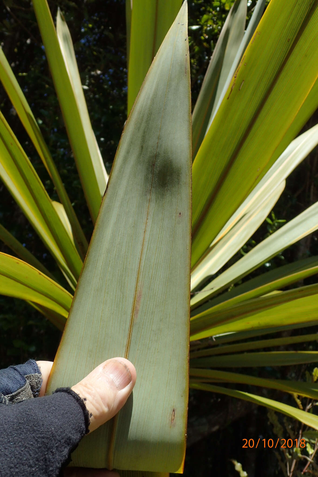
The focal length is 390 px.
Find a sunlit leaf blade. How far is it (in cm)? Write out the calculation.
Pixel: (142, 276)
Opposite edges: (122, 466), (186, 5)
Size in the image = √((186 - 122)² + (466 - 5)²) = 465 px
True size ≈ 26.0 cm
Distance from the camera = focal length × true size / size in the image = 390 × 26.0 / 465 = 21.8 cm
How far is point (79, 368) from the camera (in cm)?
22.2
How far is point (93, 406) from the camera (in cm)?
22.4
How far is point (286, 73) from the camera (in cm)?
27.0
